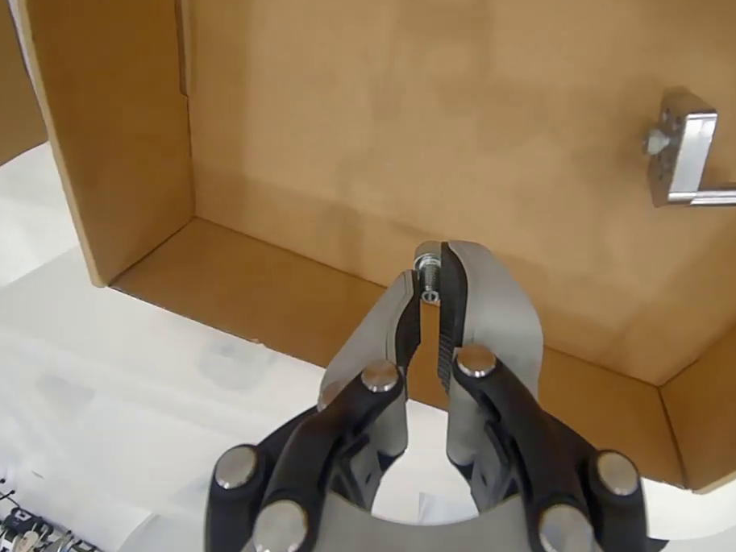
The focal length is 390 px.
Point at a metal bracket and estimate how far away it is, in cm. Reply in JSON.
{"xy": [689, 162], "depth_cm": 13.8}
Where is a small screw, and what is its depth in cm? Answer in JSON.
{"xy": [430, 263], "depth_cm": 12.8}
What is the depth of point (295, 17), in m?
0.15
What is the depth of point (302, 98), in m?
0.17
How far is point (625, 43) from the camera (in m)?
0.14
